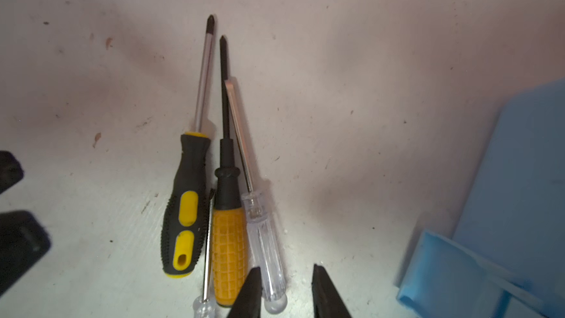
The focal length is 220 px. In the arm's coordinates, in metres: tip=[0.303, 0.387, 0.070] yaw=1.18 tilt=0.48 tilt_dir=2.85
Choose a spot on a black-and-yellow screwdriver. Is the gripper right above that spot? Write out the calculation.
Black-and-yellow screwdriver: at (185, 222)
Where the gripper would land: (285, 233)
Offset right in the picture ≈ -0.059 m
Offset up in the picture ≈ 0.014 m
Picture right, in the arm's axes = (cos(yaw), sin(yaw)) = (cos(1.18), sin(1.18)) = (0.381, 0.925)
Picture up, in the arm's axes = (-sin(yaw), cos(yaw)) = (-0.925, 0.381)
Move = offset right × picture right + offset up × picture up = -0.059 × (0.381, 0.925) + 0.014 × (-0.925, 0.381) = (-0.035, -0.049) m
New position = tip + move = (0.303, 0.387) + (-0.035, -0.049) = (0.268, 0.338) m
Distance to move = √((-0.035)² + (-0.049)²) = 0.060 m
Lined up (within 0.02 m)? 0.060 ≥ 0.02, so no
